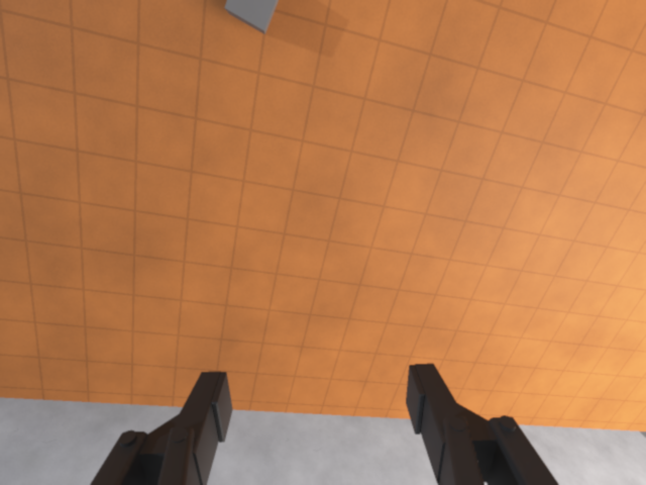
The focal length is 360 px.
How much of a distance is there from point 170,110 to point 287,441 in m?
0.373

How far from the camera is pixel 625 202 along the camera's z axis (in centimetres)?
27.4

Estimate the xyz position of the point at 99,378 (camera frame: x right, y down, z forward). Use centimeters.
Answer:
(-17.4, 10.6, 28.1)

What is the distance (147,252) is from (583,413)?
0.448 m

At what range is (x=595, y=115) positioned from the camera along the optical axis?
0.792ft

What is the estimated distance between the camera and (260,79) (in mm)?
207

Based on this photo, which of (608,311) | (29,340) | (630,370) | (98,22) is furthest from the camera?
(630,370)

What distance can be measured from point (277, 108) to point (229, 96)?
28 millimetres

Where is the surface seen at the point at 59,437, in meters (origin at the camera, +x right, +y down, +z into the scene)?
(-0.267, 0.197, 0.366)

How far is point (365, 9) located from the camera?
199mm

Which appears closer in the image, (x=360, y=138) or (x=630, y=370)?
(x=360, y=138)

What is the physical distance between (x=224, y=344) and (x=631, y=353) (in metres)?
0.380

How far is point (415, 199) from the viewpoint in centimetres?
25.1

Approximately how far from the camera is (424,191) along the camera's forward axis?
9.80 inches

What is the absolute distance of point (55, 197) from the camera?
22.0 cm

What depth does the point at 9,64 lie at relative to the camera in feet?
0.620

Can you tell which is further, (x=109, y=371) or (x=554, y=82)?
(x=109, y=371)
